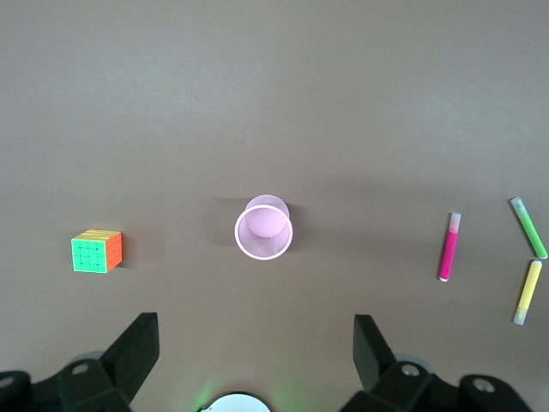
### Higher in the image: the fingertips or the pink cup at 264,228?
The pink cup at 264,228.

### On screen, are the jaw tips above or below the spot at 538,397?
Above.

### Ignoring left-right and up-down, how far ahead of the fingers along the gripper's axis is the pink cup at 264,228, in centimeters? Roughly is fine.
45 cm.

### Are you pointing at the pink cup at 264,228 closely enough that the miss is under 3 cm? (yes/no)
Yes.

